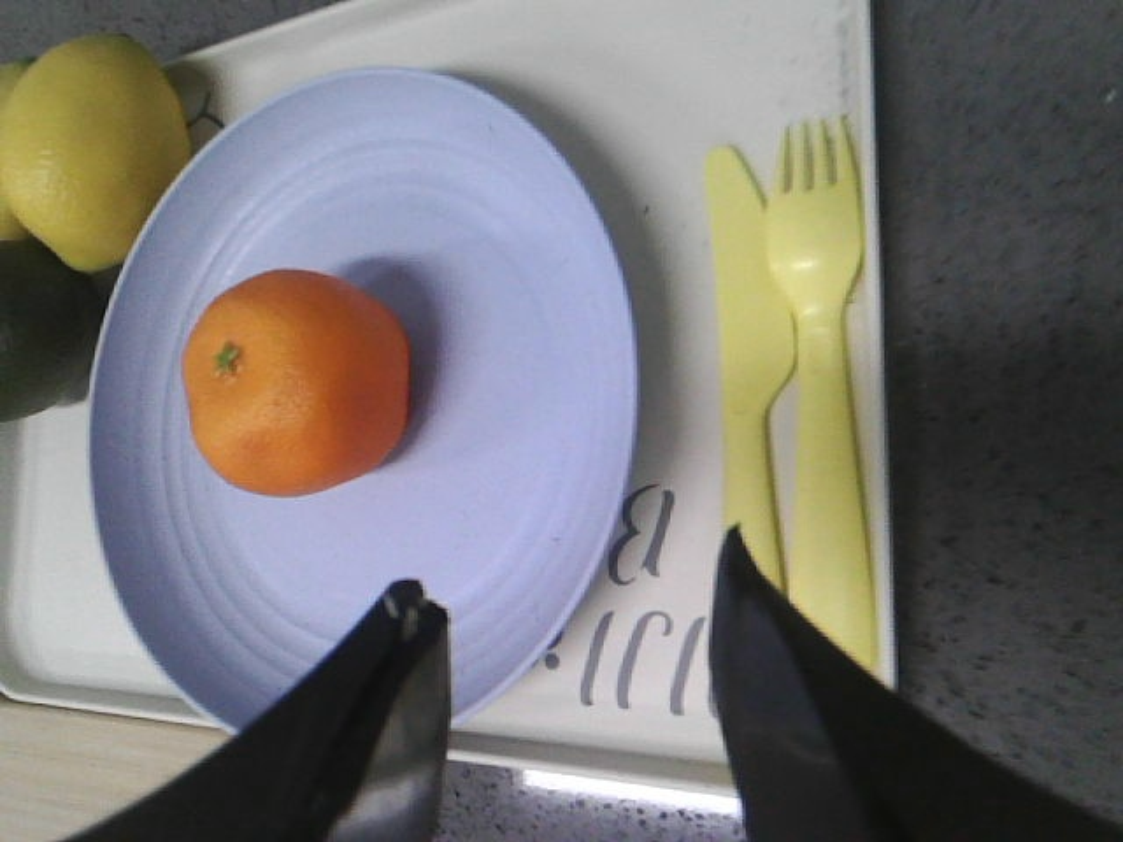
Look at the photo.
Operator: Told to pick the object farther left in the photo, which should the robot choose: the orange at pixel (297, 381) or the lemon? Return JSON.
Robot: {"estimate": "the lemon"}
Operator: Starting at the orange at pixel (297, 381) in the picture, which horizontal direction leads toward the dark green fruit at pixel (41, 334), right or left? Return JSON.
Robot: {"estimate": "left"}
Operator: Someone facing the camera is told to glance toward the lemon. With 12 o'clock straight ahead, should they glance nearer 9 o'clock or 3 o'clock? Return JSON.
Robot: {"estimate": "3 o'clock"}
